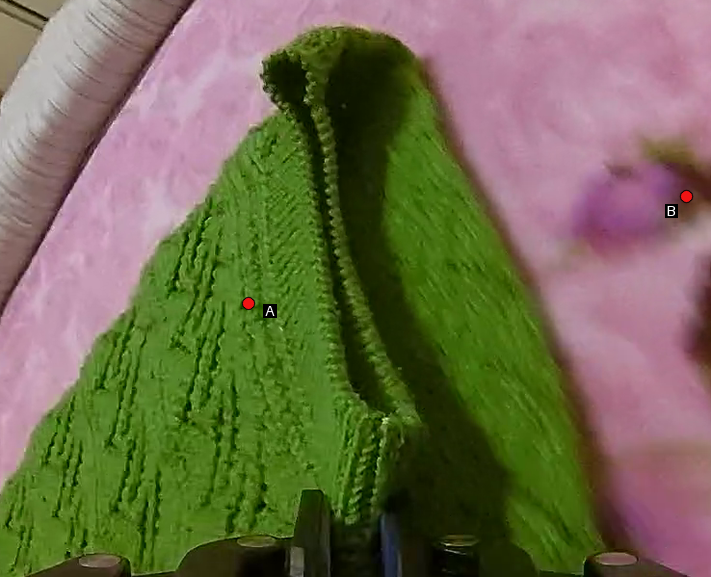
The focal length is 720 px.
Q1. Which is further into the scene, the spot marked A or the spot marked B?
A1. The farther one is the spot marked A.

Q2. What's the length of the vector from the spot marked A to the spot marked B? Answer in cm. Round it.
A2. approx 14 centimeters

